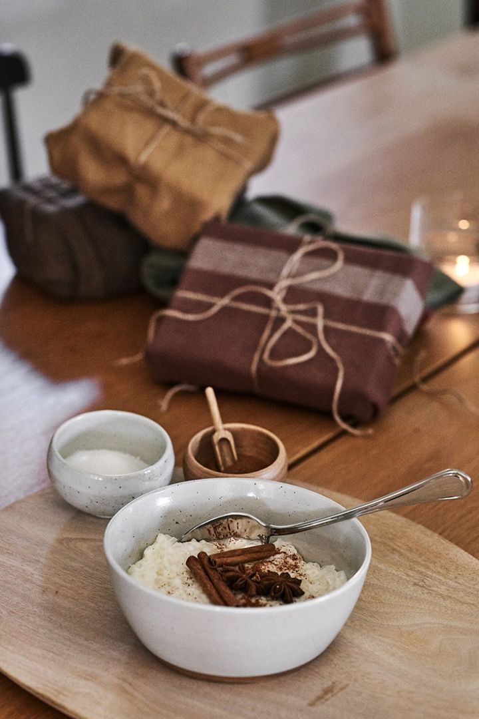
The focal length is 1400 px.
Looking through the camera, the striped fabric wrapped parcel seen at (290, 319) is about 106.7 cm away.
The range from the camera to the small ceramic bowl seen at (235, 625) is 77.1 cm.
Measured from the camera, the silver spoon seen at (386, 502) is 84.8 cm away.
From the lens, the spot at (104, 215) is about 121.5 cm away.
The 3D distance between the silver spoon seen at (386, 502) and the striped fabric wrapped parcel seen at (290, 319) comes to 25.3 cm.
The depth of the spot at (374, 435) is 103.3 cm.
The spot at (130, 398) sits 107.7 cm from the camera.
The camera depth at the spot at (350, 284) is 107.5 cm.
